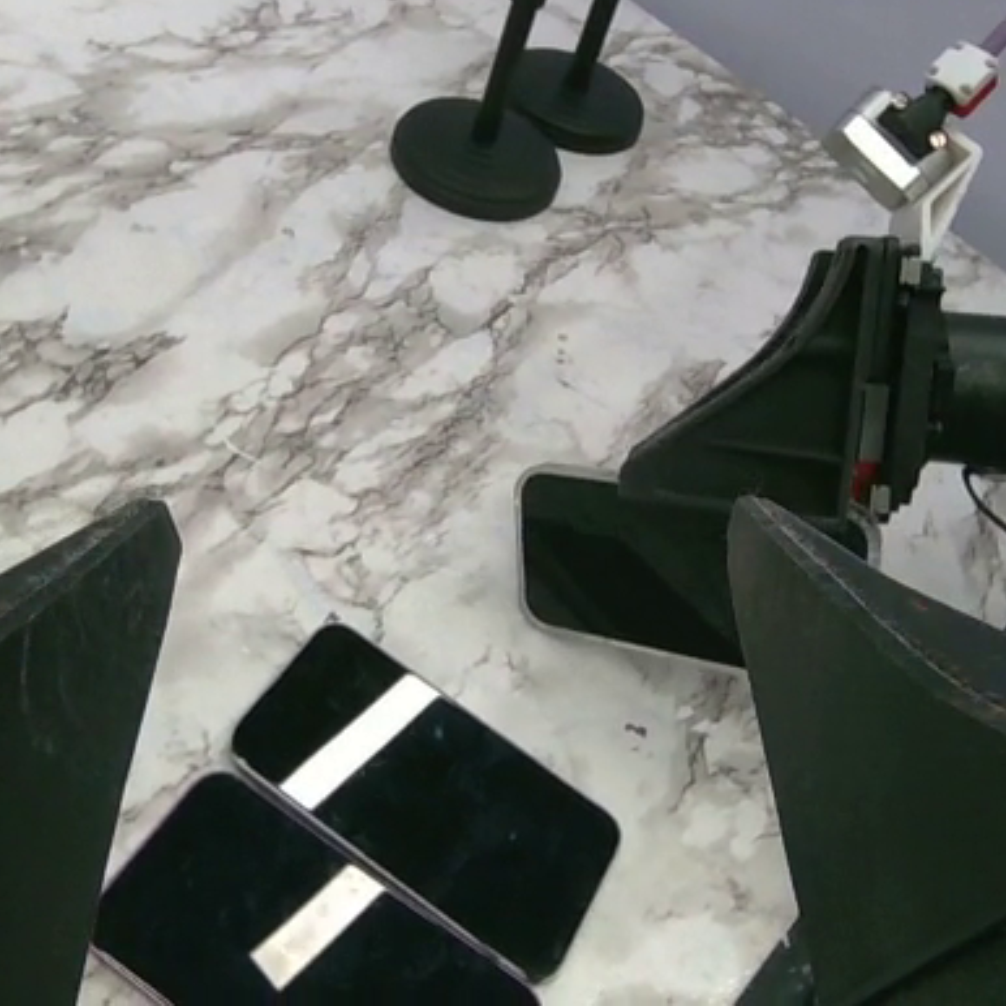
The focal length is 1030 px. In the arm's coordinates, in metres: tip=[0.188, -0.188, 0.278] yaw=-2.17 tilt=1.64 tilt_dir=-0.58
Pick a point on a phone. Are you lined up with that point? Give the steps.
Phone: pixel (433, 798)
Where the gripper would land if lowered vertically: (267, 994)
Error right in the image ~ 0.051 m
Error up in the image ~ 0.067 m
Image right, in the arm's axes = (cos(yaw), sin(yaw)) = (cos(-2.17), sin(-2.17)) = (-0.564, -0.826)
Image up, in the arm's axes = (-sin(yaw), cos(yaw)) = (0.826, -0.564)
Move = error right * image right + error up * image up = 0.051 * (-0.564, -0.826) + 0.067 * (0.826, -0.564) = (0.027, -0.080) m
New position = tip + move = (0.188, -0.188) + (0.027, -0.080) = (0.215, -0.268) m
Distance to move = sqrt(0.027**2 + (-0.080)**2) = 0.084 m
Lined up (within 0.02 m)? 0.084 >= 0.02, so no
